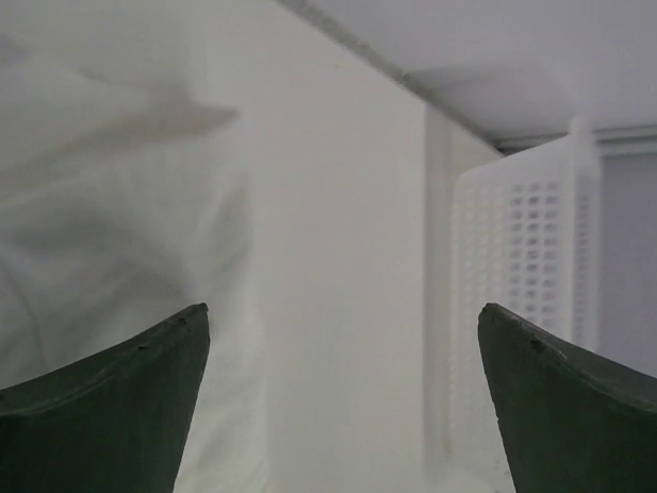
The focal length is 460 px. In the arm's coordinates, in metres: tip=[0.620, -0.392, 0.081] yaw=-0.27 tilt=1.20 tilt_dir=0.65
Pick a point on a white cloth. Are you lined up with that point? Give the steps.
White cloth: at (72, 201)
Going straight down, the gripper lands at: (215, 301)
Error right in the picture ~ -0.055 m
Error up in the picture ~ 0.036 m
Picture right, in the arm's axes = (cos(yaw), sin(yaw)) = (cos(-0.27), sin(-0.27)) = (0.964, -0.267)
Picture up, in the arm's axes = (-sin(yaw), cos(yaw)) = (0.267, 0.964)
Move = error right * picture right + error up * picture up = -0.055 * (0.964, -0.267) + 0.036 * (0.267, 0.964) = (-0.043, 0.049) m
Target = tip + move = (0.620, -0.392) + (-0.043, 0.049) = (0.577, -0.343) m
Length of the move = sqrt((-0.043)**2 + 0.049**2) = 0.065 m
Lined up (within 0.02 m)? 0.065 >= 0.02, so no
